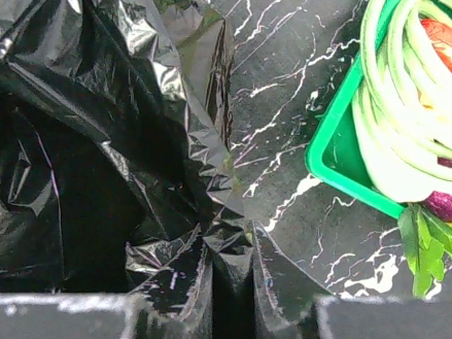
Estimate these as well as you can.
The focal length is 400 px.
Nudging the trash bag at (54, 24) so it sits further from the image's vertical centre line means moving it which way, right or left? -> left
Does the part of the trash bag at (54, 24) lie within pixel columns 0 to width / 2? -> yes
